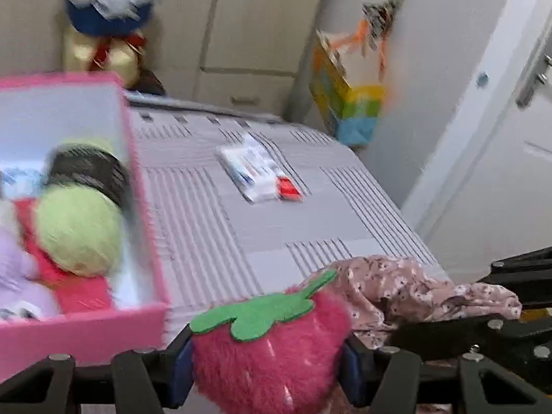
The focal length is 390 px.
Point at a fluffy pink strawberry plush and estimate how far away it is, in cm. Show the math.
Position in the image: (265, 356)
Edge pixels: (199, 388), (343, 341)
Apparent span = √((343 - 199)² + (388 - 341)²) = 151 px
Actual span ≈ 5.3 cm
Distance from the camera = focal length · actual span / apparent span = 390 · 5.3 / 151 = 13.7 cm
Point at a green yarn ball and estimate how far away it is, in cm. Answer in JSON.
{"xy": [77, 224], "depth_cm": 27.3}
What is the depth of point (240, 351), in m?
0.127
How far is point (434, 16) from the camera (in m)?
0.716
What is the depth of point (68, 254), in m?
0.278
